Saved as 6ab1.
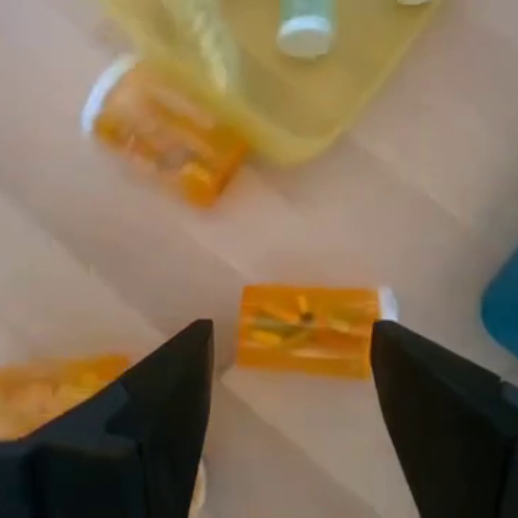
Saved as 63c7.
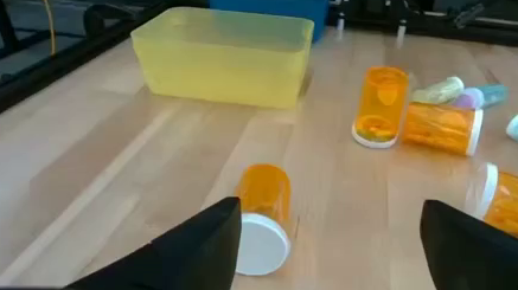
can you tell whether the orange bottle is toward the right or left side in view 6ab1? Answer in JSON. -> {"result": "left"}
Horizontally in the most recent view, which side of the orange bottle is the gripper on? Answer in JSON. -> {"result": "left"}
